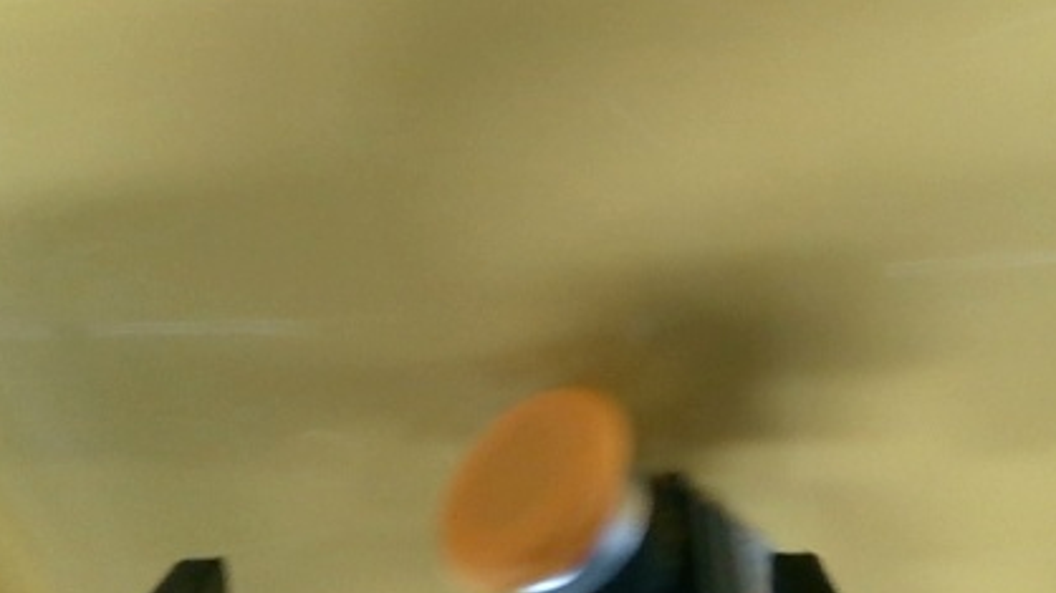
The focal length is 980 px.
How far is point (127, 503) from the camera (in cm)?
22.0
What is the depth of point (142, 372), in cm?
19.9
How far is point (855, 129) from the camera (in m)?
0.153
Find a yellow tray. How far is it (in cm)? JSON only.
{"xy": [814, 36], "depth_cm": 14.6}
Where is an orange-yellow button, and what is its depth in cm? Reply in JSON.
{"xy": [544, 478], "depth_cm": 16.5}
